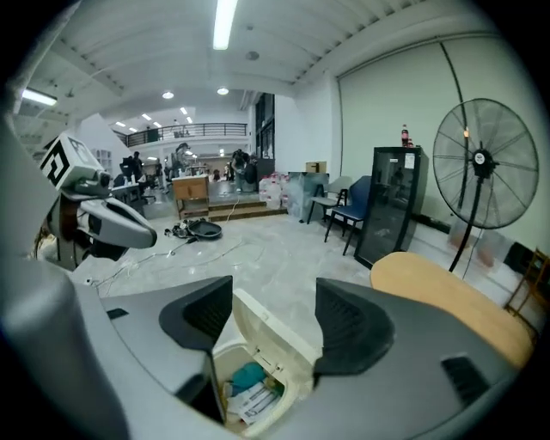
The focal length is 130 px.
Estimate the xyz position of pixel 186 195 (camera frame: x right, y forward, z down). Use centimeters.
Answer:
(-151.6, 203.9, -37.4)

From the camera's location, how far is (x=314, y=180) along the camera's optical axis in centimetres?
189.1

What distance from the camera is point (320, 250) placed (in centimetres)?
134.3

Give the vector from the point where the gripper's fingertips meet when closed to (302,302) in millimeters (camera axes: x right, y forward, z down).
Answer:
(209, 649, 521)

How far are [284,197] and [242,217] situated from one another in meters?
0.925

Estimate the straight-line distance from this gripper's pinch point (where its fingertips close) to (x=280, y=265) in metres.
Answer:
1.099

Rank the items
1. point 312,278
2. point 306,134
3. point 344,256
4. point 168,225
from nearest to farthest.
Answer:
point 312,278
point 344,256
point 168,225
point 306,134

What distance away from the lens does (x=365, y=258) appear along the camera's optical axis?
3.408 ft

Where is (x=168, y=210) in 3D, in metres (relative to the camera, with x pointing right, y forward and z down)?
(-2.185, 2.280, -0.117)

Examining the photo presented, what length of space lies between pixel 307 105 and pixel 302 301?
318.4 cm

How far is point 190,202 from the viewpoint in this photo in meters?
2.381

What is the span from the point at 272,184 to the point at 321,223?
1.143 metres

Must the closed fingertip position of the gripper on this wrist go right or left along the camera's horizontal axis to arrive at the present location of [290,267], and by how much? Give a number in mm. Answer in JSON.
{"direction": "right", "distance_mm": 161}

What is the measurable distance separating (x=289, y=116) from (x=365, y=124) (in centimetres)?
208.0

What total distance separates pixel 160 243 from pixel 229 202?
4.674 feet

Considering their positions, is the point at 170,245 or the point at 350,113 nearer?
the point at 170,245

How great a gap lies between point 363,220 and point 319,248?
549 millimetres

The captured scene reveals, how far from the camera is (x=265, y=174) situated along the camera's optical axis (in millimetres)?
3186

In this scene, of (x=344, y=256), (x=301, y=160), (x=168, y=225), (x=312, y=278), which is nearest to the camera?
(x=312, y=278)

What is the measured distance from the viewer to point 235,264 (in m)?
1.127

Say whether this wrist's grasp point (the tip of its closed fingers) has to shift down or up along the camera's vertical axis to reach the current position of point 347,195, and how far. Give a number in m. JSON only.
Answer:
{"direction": "up", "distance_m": 0.330}

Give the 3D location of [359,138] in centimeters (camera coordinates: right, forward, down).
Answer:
(129.7, 154.4, -116.0)

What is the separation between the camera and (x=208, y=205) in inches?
90.30

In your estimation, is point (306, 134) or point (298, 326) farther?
point (306, 134)

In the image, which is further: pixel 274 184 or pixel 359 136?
pixel 274 184

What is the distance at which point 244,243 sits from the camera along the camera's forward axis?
1.472 metres

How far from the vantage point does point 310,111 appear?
207.7 centimetres
